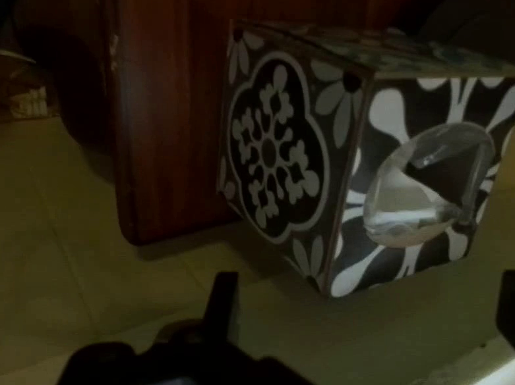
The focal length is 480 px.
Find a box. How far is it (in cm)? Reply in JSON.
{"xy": [368, 120], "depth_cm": 20.0}
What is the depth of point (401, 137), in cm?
21.2
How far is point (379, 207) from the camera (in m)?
0.23
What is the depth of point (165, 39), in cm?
26.4
